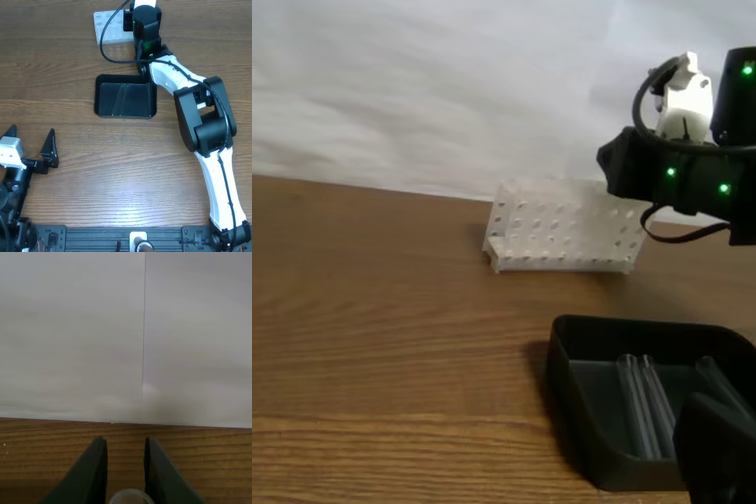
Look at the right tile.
the white rack at 558,230 ahead of fingertips along the tool axis = 0.39 m.
hand lateral shift for the white rack at 558,230 = Right by 0.09 m.
